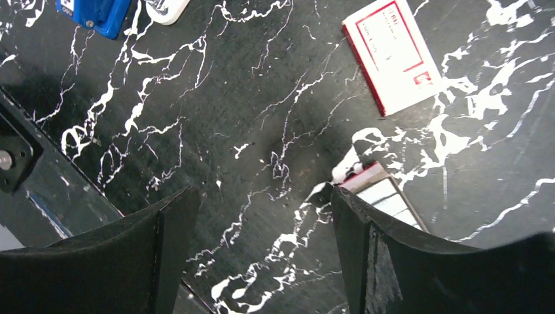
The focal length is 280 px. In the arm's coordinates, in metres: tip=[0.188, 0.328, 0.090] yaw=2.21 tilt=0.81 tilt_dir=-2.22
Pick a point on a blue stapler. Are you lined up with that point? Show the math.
Blue stapler: pixel (99, 14)
Where the gripper would land if lowered straight down: (293, 172)
Gap right in the image ≈ -0.151 m
Gap up in the image ≈ 0.125 m
Image right, in the arm's axes = (cos(yaw), sin(yaw)) = (cos(2.21), sin(2.21)) = (-0.597, 0.803)
Image up, in the arm's axes = (-sin(yaw), cos(yaw)) = (-0.803, -0.597)
Move = gap right × image right + gap up × image up = -0.151 × (-0.597, 0.803) + 0.125 × (-0.803, -0.597) = (-0.010, -0.196) m
Goal = tip + move = (0.188, 0.328) + (-0.010, -0.196) = (0.178, 0.132) m
Distance to move = √((-0.010)² + (-0.196)²) = 0.196 m
Lined up (within 0.02 m)? 0.196 ≥ 0.02, so no
